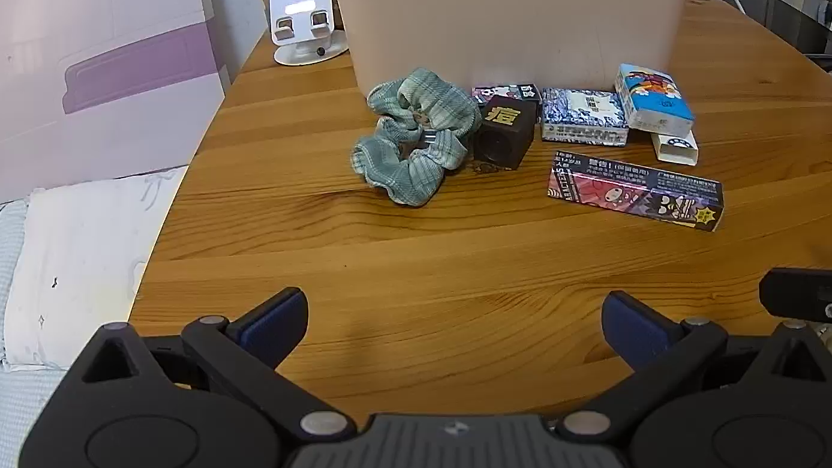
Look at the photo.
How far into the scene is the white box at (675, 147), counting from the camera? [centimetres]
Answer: Estimated at 29.9 cm.
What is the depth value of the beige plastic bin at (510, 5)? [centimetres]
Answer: 30.2 cm, roughly.
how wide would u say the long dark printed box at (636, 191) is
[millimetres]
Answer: About 32 mm across.
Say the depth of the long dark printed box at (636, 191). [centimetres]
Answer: About 25.6 cm from the camera.
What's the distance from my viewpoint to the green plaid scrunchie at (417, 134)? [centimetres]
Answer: Its depth is about 29.8 cm.
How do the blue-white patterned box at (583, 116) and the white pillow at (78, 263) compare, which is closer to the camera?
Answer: The blue-white patterned box is closer.
